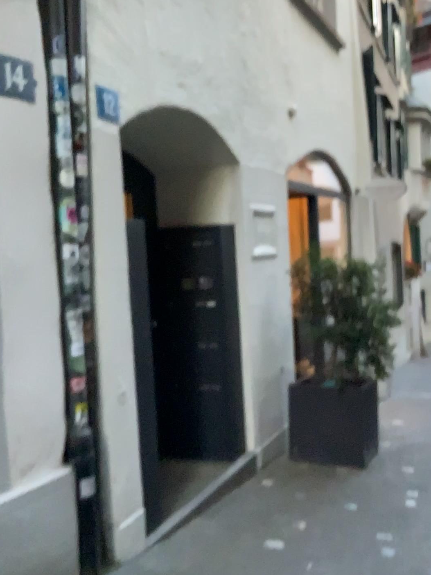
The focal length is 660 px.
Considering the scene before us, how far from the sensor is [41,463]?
2.81 m

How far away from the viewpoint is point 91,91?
3.12 meters

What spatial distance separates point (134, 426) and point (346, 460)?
7.09 feet

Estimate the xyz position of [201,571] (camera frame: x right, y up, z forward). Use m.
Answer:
(-0.07, -1.33, 3.12)

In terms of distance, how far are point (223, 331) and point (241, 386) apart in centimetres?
44

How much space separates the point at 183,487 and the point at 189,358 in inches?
36.0

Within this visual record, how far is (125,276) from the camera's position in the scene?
330 cm

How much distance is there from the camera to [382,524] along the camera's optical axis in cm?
379

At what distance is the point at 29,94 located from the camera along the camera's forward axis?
2.78 metres

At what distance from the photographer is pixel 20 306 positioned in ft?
8.92

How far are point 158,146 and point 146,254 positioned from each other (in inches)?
31.2

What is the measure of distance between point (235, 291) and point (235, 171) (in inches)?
34.0

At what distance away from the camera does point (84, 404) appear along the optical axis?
3061mm

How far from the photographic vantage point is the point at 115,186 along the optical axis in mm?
3218

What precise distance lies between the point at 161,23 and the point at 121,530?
8.99 ft

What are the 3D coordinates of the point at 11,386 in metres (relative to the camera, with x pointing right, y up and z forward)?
(-0.81, -0.40, 2.67)

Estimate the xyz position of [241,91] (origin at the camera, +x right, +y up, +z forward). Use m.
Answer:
(0.19, 1.42, 4.80)

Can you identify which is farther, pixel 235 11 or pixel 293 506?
pixel 235 11

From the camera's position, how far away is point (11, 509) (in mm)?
2604
